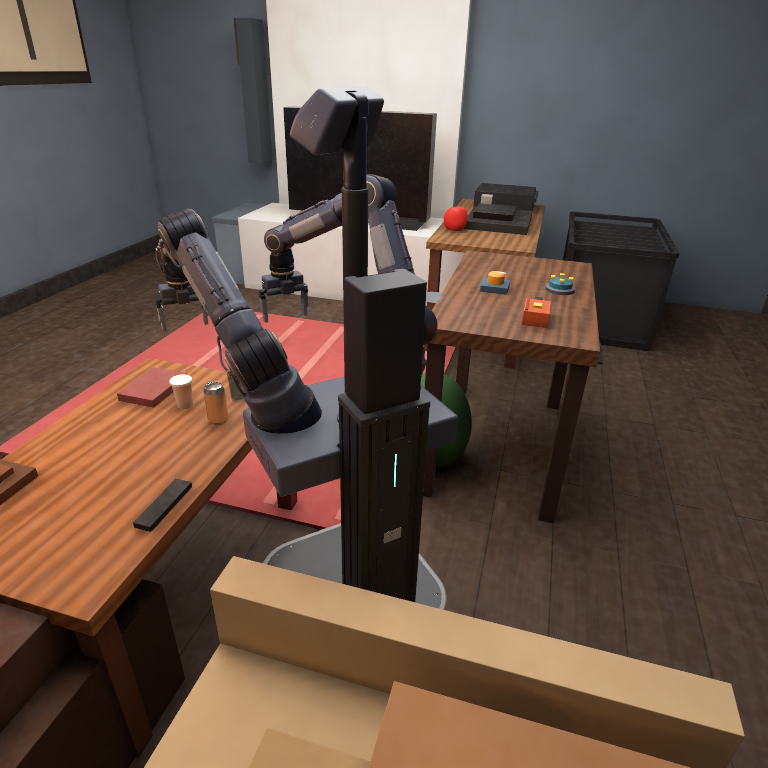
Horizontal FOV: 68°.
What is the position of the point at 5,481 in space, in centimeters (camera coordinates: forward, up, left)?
(148.8, -25.7, 99.9)

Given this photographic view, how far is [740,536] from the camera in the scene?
2.217 meters

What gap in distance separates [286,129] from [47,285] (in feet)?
6.958

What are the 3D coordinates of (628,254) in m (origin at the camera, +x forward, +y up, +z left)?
(3.461, 0.795, -1.501)

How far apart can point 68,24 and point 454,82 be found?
2787 mm

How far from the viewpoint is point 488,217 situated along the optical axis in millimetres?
3440

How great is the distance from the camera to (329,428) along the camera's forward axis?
1.315 m

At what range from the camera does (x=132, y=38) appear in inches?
183.10

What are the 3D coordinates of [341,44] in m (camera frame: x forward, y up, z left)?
(4.121, 2.482, 0.311)

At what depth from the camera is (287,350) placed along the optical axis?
349.0cm

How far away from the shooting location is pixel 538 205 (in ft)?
13.340

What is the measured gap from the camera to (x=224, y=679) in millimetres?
1216

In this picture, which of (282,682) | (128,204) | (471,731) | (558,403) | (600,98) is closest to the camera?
(471,731)

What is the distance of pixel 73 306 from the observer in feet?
13.397

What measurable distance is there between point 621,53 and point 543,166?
837 millimetres

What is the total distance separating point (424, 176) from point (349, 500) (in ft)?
10.309

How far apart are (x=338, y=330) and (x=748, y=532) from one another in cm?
250.3

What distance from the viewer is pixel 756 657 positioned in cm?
175.9

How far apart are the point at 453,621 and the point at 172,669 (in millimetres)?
904

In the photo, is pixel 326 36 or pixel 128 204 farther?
pixel 128 204

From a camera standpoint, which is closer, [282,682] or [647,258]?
[282,682]

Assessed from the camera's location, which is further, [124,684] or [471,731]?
[124,684]

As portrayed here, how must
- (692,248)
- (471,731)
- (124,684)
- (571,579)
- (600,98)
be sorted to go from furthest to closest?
1. (692,248)
2. (600,98)
3. (571,579)
4. (124,684)
5. (471,731)
